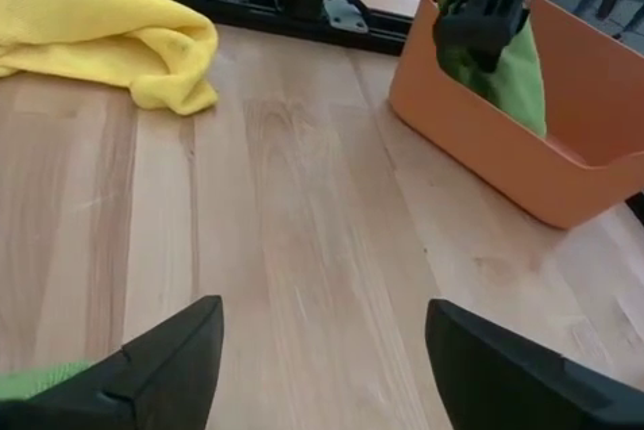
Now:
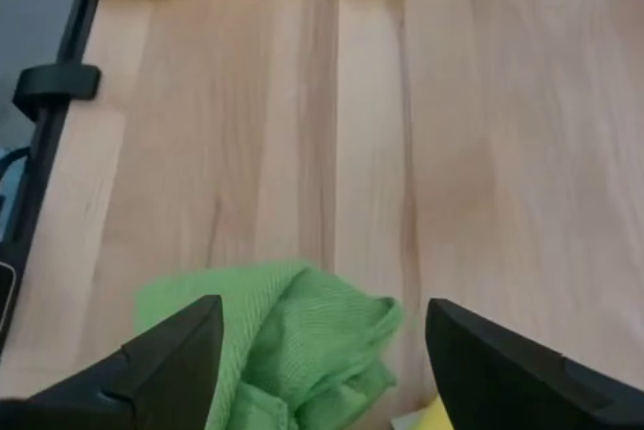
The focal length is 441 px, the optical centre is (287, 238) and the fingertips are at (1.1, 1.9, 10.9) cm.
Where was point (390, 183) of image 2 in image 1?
[179, 283]
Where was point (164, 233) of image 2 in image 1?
out of view
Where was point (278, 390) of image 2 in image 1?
out of view
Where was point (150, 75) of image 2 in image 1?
out of view
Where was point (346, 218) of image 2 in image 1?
[135, 315]
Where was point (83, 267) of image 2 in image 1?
out of view
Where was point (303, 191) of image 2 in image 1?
[92, 291]
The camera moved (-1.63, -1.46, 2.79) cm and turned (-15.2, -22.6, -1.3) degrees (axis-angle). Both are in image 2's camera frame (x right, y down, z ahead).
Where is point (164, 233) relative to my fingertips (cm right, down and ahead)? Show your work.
Same point in image 1: out of view, so can't triangulate
Depth ≈ 26.0 cm
Right of the camera = (x − centre x) × depth / focal length = (164 − 287) × 26.0 / 441 = -7.3 cm
Down from the camera = (y − centre y) × depth / focal length = (233 − 238) × 26.0 / 441 = -0.3 cm
From the fingertips = (right, down, depth) − fingertips = (-7.3, -0.3, 26.0) − (1.1, 1.9, 10.9) = (-8.4, -2.2, 15.1) cm
Would closing now pinch that exact spot? no
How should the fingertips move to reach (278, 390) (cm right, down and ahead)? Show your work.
Same point in image 1: out of view, so can't triangulate
Depth ≈ 17.4 cm
Right of the camera = (x − centre x) × depth / focal length = (278 − 287) × 17.4 / 441 = -0.4 cm
Down from the camera = (y − centre y) × depth / focal length = (390 − 238) × 17.4 / 441 = 6.0 cm
From the fingertips = (right, down, depth) − fingertips = (-0.4, 6.0, 17.4) − (1.1, 1.9, 10.9) = (-1.5, 4.1, 6.5) cm
Would closing now pinch that exact spot? no
